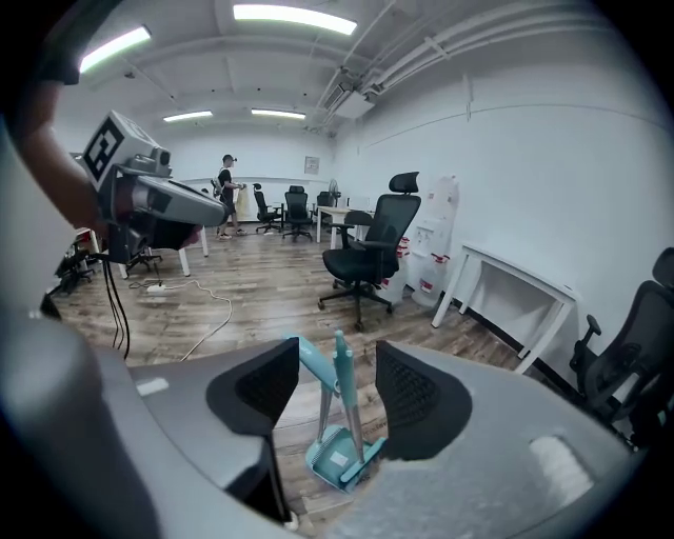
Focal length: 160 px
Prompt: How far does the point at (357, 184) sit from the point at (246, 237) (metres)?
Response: 2.66 m

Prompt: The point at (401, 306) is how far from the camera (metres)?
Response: 1.45 m

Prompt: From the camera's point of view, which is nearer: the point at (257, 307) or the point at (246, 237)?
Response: the point at (257, 307)

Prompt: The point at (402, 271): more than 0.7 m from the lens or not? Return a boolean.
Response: true

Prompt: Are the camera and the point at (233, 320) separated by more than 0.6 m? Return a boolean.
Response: true

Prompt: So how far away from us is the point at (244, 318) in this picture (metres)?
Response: 1.10 m

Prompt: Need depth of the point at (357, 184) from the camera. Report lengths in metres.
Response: 3.26 m

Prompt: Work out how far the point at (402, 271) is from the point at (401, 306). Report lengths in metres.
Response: 0.36 m

